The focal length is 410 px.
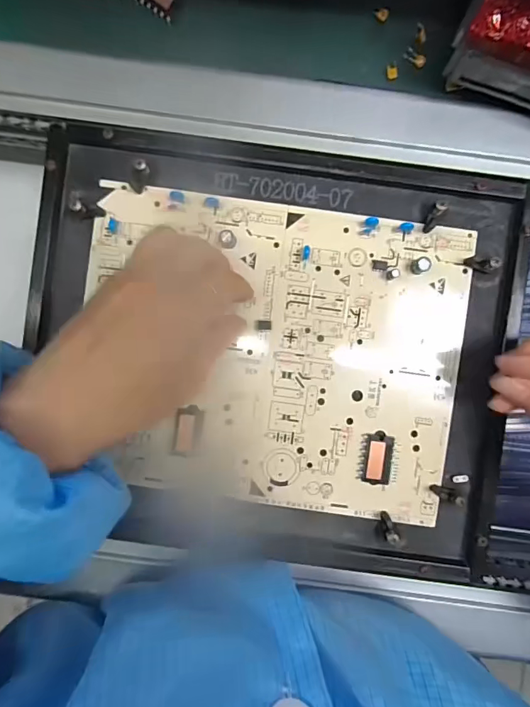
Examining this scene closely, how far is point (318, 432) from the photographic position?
0.29m

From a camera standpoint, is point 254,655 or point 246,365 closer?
point 254,655

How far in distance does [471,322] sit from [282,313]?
131 mm

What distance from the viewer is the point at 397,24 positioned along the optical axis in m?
0.27

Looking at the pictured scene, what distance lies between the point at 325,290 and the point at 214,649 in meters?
0.21

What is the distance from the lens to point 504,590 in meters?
0.29

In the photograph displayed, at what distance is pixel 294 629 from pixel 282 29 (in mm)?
370

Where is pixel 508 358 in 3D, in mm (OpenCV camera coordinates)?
(139, 3, 234)

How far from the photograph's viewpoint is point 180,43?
0.914 ft

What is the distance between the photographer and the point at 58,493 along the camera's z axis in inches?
6.95

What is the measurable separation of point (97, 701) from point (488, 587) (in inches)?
10.20

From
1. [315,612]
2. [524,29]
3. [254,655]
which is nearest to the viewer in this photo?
[254,655]

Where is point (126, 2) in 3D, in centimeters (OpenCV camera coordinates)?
(-9.1, -23.2, 27.2)

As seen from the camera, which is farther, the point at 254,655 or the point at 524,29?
the point at 524,29

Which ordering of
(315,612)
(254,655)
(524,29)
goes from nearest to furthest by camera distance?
(254,655)
(315,612)
(524,29)

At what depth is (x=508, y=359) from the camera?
0.769 feet

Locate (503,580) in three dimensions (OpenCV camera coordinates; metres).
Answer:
(0.172, 0.163, 0.298)

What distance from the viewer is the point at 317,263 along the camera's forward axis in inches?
11.26

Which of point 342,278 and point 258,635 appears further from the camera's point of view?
point 342,278

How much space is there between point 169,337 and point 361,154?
7.14 inches

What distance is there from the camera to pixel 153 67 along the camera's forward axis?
0.28m

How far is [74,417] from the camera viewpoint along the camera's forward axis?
19.2 centimetres

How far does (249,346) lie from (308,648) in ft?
0.57
